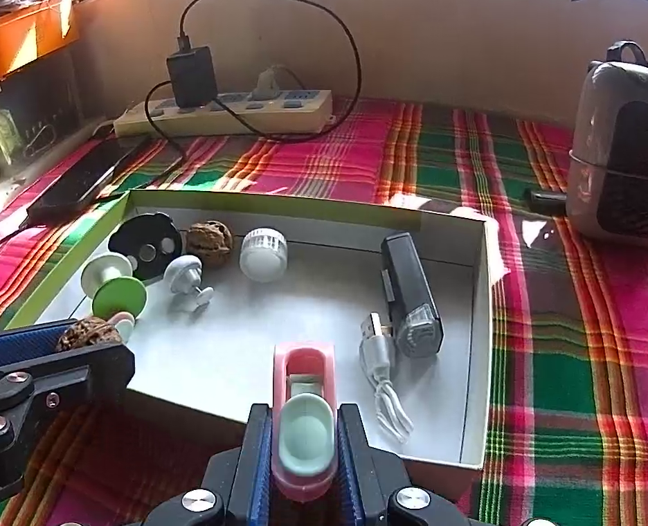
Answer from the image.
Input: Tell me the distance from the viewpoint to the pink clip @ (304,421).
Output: Maybe 105 mm.
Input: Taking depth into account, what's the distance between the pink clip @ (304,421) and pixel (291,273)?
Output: About 155 mm, straight-line.
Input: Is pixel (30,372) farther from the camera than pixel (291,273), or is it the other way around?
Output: Pixel (291,273) lies farther out.
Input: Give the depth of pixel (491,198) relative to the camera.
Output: Approximately 320 mm.
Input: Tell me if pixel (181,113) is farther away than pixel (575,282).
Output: yes
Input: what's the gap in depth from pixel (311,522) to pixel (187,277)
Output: Around 88 mm, I think.
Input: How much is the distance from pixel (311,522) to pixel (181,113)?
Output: Around 438 mm.
